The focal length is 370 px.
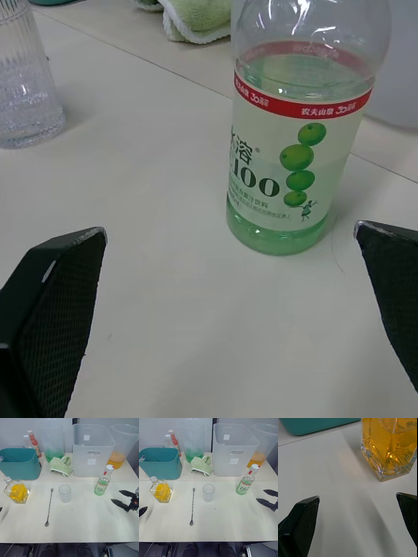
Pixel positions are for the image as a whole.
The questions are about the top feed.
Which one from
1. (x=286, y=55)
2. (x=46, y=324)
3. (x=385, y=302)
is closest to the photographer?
(x=46, y=324)

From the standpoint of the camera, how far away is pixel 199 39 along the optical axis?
1.328ft

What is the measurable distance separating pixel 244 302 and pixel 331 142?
9.4 centimetres

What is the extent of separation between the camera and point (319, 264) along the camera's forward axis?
21.9 centimetres

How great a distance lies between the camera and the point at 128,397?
16.3 cm

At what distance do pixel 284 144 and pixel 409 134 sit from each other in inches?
7.74

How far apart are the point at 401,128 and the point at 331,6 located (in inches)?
8.20

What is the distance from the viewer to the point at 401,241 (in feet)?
0.273

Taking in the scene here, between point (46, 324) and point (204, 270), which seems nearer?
point (46, 324)

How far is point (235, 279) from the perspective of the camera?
211mm

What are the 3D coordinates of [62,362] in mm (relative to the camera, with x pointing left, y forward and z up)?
(28, 70, -30)

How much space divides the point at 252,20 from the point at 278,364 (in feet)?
0.506

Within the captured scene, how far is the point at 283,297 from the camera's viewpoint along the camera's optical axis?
0.667 ft

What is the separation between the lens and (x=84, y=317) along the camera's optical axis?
0.083 m

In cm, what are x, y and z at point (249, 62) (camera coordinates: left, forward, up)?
(-1.7, 15.7, 6.2)

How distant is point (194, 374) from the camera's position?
0.172m

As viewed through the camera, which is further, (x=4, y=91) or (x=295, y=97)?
(x=4, y=91)

